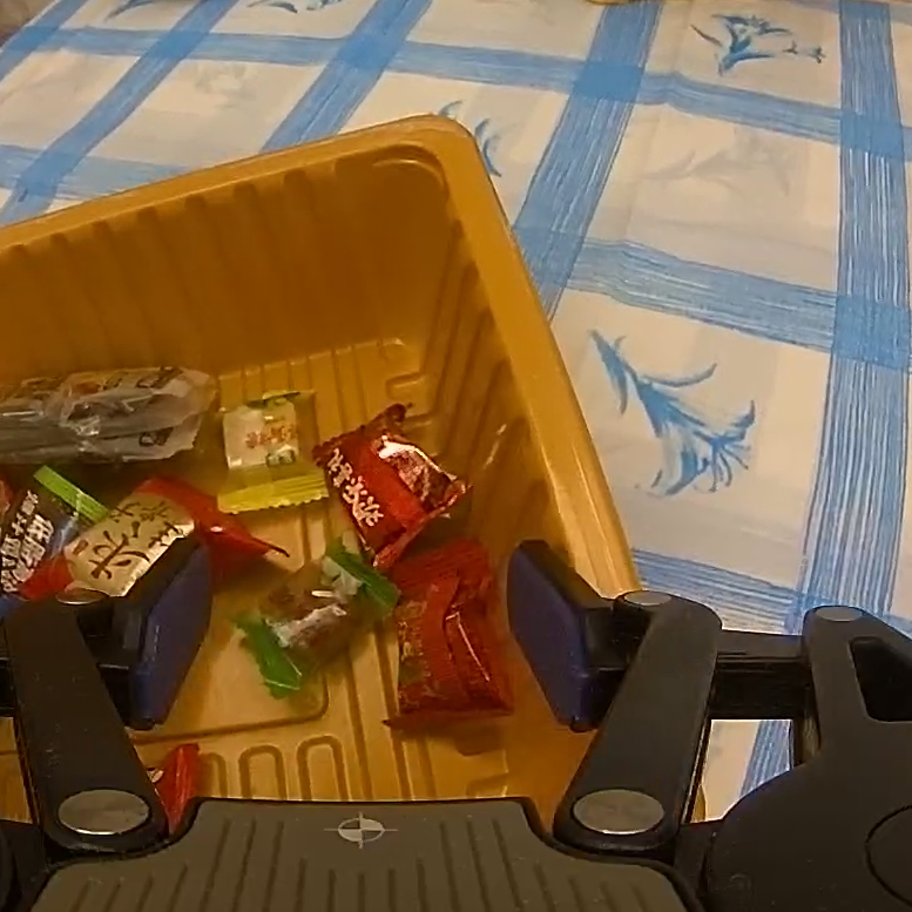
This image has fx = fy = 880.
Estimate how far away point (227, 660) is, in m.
0.23
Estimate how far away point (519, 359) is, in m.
0.20
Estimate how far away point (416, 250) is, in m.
0.26
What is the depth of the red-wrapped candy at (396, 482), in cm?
24.4
